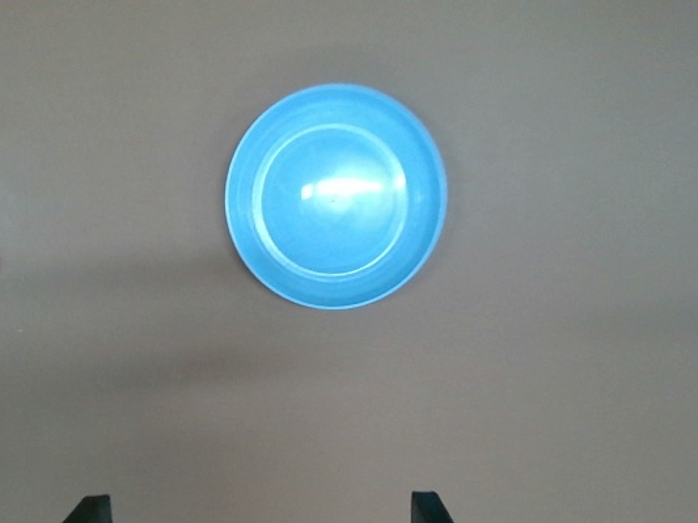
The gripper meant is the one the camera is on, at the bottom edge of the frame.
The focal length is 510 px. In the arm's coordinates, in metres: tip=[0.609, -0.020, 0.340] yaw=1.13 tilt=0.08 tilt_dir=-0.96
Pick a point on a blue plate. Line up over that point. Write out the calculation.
Blue plate: pixel (337, 186)
Spot straight below the gripper: (293, 314)
Gap right in the image ≈ 0.043 m
Gap up in the image ≈ 0.121 m
Image right, in the arm's axes = (cos(yaw), sin(yaw)) = (cos(1.13), sin(1.13)) = (0.427, 0.904)
Image up, in the arm's axes = (-sin(yaw), cos(yaw)) = (-0.904, 0.427)
Move = gap right · image right + gap up · image up = 0.043 · (0.427, 0.904) + 0.121 · (-0.904, 0.427) = (-0.091, 0.091) m
New position = tip + move = (0.609, -0.020) + (-0.091, 0.091) = (0.518, 0.071) m
Distance to move = √((-0.091)² + 0.091²) = 0.129 m
Lined up already (within 0.02 m)? 0.129 ≥ 0.02, so no
